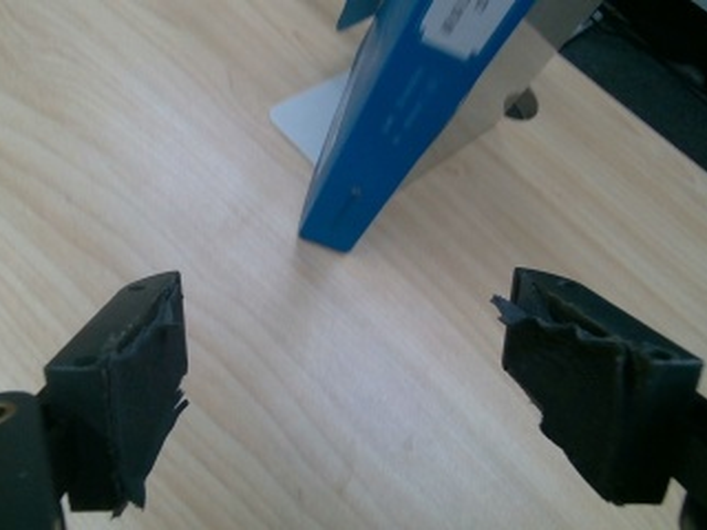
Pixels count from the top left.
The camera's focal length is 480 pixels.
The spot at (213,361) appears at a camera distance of 201 mm.
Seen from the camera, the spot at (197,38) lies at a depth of 281 mm.
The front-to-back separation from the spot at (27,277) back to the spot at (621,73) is 1523 mm.
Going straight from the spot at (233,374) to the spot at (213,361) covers 10 mm.
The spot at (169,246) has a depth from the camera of 216 mm.
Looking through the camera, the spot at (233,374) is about 202 mm away.
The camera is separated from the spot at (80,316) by 190 mm.
